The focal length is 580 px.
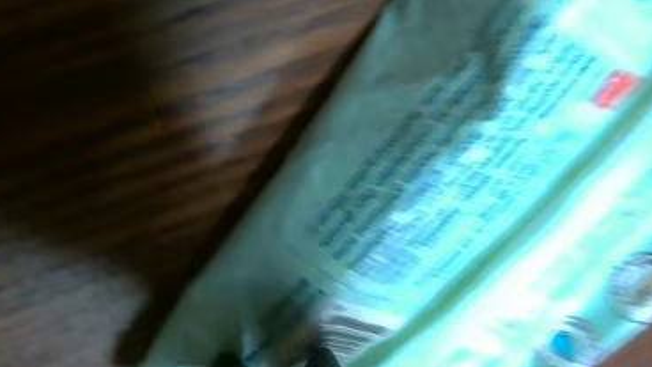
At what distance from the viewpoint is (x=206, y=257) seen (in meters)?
0.095

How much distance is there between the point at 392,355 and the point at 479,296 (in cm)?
1.9

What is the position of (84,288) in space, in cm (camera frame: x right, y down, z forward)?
(-3.8, 1.7, 8.8)

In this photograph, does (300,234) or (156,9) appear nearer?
(156,9)

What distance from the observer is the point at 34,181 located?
0.075 m

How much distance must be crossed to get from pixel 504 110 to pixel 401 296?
3.7cm

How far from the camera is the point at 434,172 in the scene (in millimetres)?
92

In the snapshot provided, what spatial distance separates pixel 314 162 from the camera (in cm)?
8.8

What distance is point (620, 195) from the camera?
0.357 ft

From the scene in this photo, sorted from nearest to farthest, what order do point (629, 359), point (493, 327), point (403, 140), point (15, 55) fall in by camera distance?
point (15, 55) → point (403, 140) → point (493, 327) → point (629, 359)

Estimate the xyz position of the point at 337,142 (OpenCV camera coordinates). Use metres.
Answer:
(0.001, -0.006, 0.087)

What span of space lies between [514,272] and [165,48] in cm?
7.5

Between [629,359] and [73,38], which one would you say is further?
[629,359]

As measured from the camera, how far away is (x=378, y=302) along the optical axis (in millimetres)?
102

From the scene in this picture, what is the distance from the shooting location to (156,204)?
85 millimetres

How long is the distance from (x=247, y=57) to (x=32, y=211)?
1.45 inches

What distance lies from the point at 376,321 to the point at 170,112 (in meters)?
0.053

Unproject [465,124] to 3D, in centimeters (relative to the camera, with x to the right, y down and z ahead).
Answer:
(2.1, -0.9, 8.9)

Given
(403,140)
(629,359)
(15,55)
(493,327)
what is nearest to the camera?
(15,55)

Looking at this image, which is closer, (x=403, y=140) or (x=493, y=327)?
(x=403, y=140)

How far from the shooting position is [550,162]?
0.320 ft

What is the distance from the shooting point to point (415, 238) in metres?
0.097
